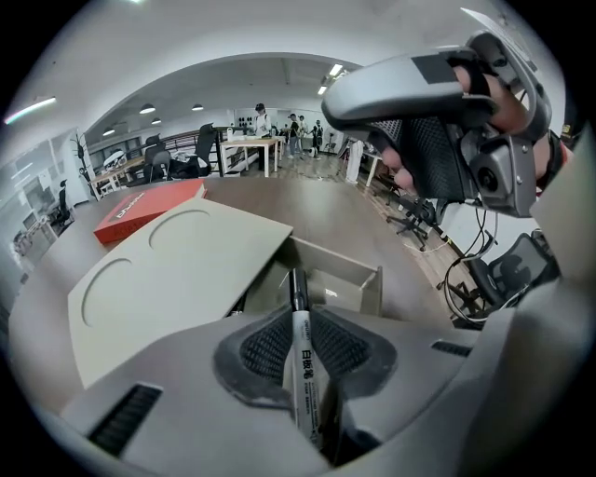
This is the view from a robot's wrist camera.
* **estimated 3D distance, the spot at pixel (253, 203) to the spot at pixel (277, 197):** 6.3 centimetres
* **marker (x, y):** (304, 368)
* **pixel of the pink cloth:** Not in the image
